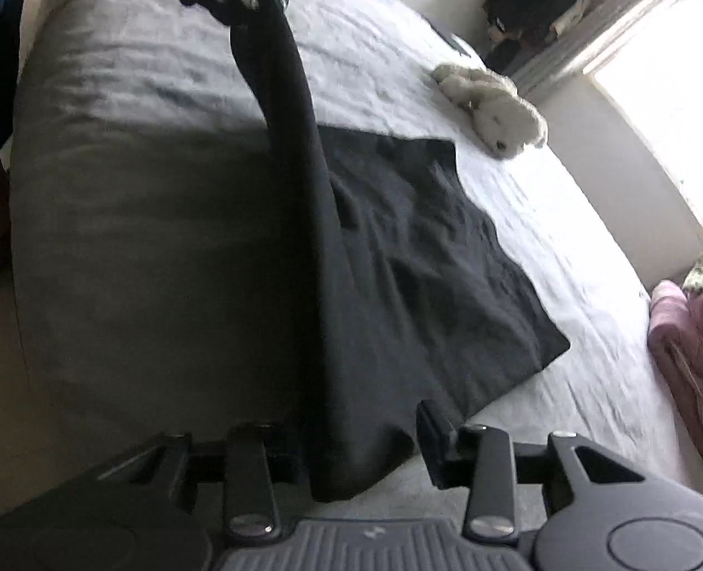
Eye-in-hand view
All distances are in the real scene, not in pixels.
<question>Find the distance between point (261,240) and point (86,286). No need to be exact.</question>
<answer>approx 0.09m</answer>
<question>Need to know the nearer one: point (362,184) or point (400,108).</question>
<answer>Point (362,184), it seems.</answer>
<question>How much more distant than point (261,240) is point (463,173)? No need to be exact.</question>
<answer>I'd say 0.30m.</answer>
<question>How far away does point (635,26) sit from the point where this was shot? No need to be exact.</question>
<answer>It's roughly 1.88m from the lens.</answer>
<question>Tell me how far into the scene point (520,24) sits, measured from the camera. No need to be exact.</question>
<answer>Point (520,24) sits about 2.09m away.</answer>
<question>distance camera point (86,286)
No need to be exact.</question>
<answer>Somewhere near 0.14m.</answer>
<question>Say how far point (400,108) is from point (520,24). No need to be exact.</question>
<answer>2.40m or so.</answer>
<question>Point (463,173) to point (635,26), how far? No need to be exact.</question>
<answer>I'd say 2.81m.</answer>
